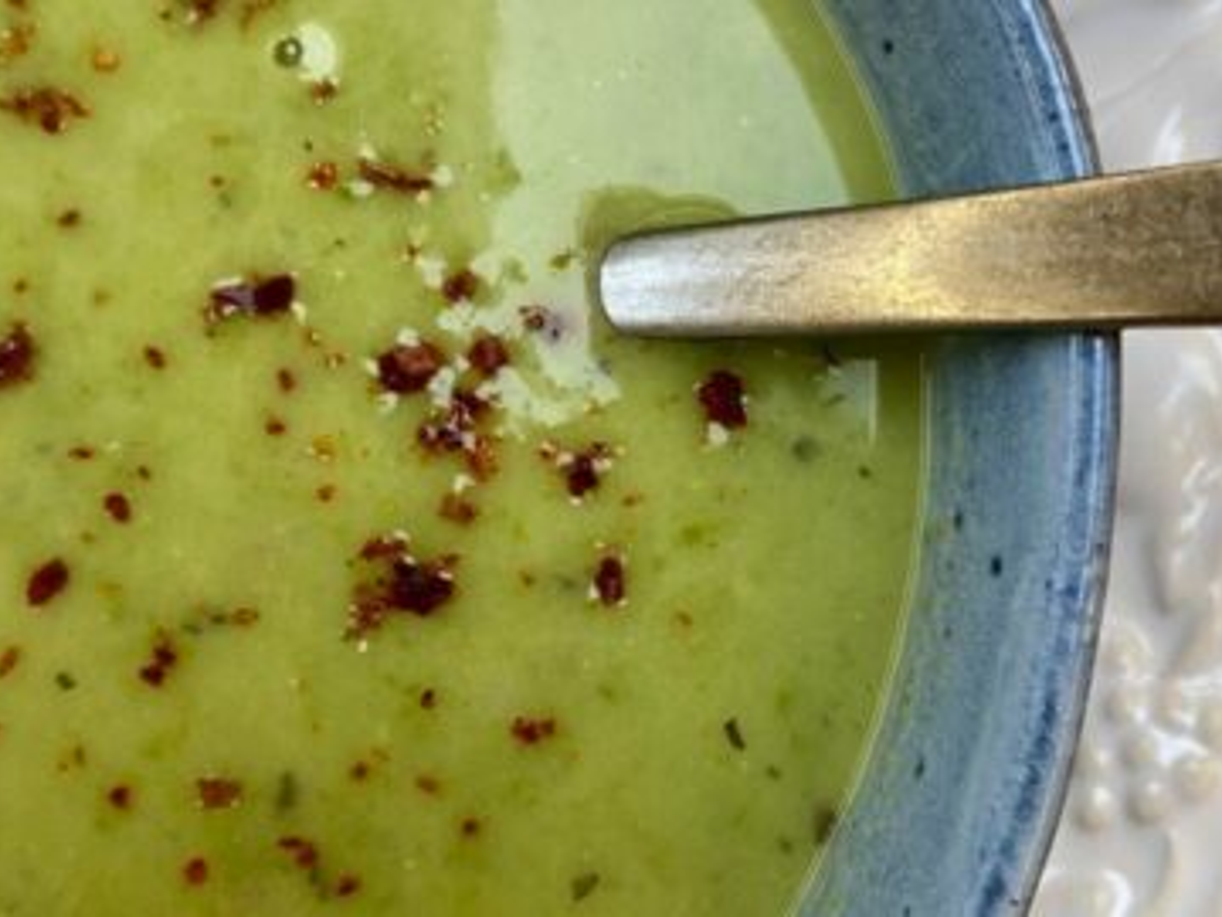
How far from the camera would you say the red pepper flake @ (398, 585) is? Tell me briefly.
It's 26.0 cm away.
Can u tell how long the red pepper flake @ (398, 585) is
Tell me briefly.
It comes to about 1.0 cm.
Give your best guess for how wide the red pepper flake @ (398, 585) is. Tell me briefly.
0.7 cm wide.
